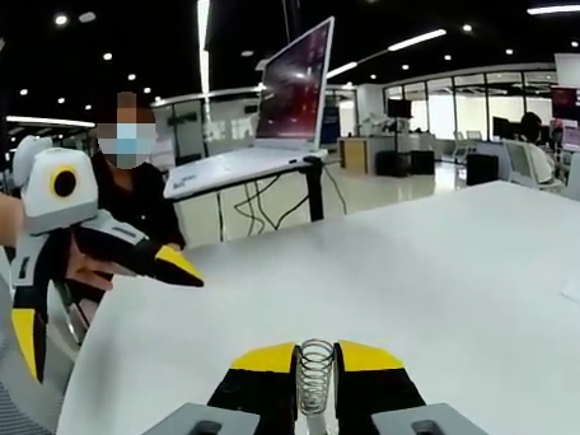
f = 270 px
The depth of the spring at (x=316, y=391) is 0.12m.
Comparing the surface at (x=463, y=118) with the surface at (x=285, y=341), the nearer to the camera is the surface at (x=285, y=341).
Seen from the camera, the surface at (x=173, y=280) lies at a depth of 0.21m.
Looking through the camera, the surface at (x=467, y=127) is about 4.48m away.
